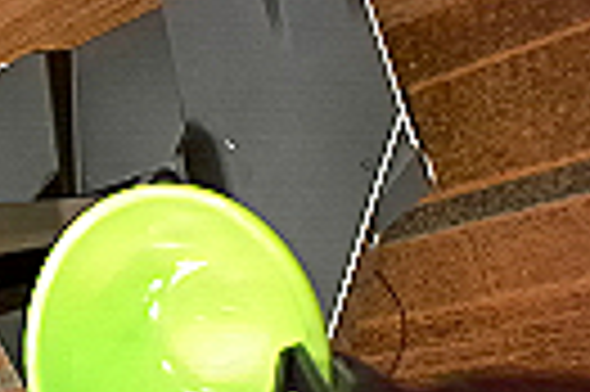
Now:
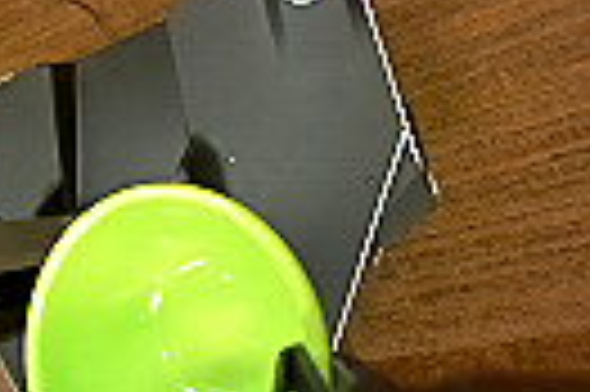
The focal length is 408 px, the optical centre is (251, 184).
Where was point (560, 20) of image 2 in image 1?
out of view
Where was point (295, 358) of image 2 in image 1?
on the gripper
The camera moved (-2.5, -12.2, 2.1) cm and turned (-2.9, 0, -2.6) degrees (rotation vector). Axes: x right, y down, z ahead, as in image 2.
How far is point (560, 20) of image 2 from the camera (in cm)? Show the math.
Same point in image 1: out of view, so can't triangulate
Depth ≈ 58.1 cm
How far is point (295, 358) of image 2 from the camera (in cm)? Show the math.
Same point in image 1: it moves with the camera, so can't triangulate
Depth ≈ 11.6 cm
